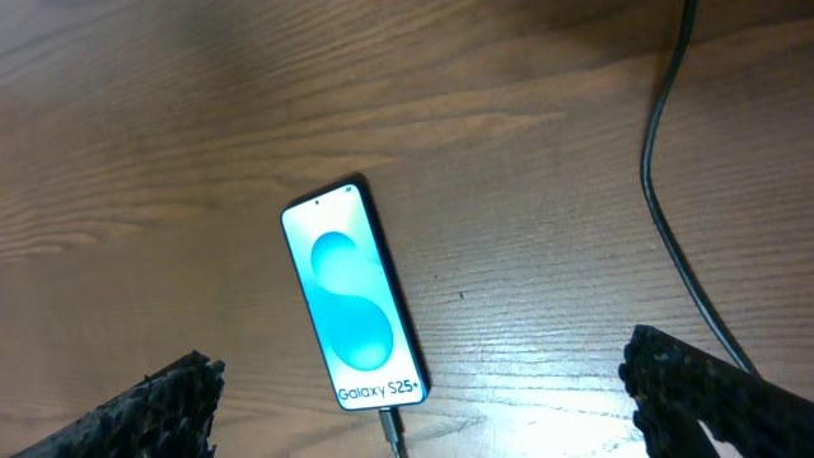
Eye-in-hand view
The forward distance from the fingertips along the approach axis to the phone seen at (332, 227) is 19.2 centimetres.
To grasp the phone, the jaws have to slide left.
